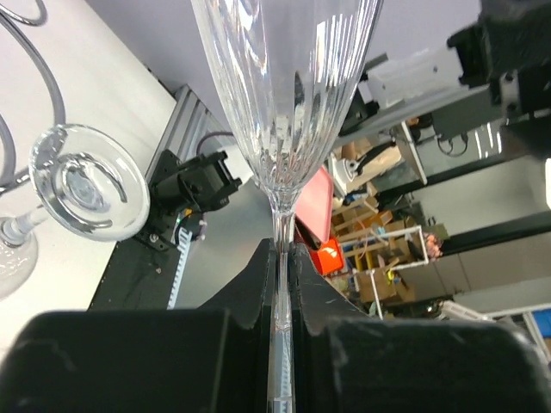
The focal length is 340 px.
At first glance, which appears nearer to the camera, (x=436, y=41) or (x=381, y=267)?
(x=436, y=41)

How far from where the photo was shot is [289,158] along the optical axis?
105 millimetres

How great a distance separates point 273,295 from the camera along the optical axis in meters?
0.087

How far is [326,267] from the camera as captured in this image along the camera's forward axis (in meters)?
2.822

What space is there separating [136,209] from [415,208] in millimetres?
4696

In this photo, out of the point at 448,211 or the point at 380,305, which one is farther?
the point at 448,211

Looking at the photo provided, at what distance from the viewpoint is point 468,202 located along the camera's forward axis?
13.760ft

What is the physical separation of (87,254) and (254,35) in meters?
0.441

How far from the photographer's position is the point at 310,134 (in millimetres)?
103

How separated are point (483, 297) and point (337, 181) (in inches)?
130.73

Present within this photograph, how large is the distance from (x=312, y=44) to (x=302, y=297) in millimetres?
67

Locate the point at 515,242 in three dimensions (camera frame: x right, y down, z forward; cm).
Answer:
(262.9, 39.3, 371.6)

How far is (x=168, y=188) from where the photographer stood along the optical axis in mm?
538

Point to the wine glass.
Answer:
[284,95]

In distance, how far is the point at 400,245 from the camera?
3.805 meters

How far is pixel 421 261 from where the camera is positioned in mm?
3671

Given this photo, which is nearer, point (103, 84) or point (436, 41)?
point (103, 84)

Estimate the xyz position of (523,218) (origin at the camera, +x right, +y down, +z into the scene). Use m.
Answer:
(2.759, 0.135, 3.774)
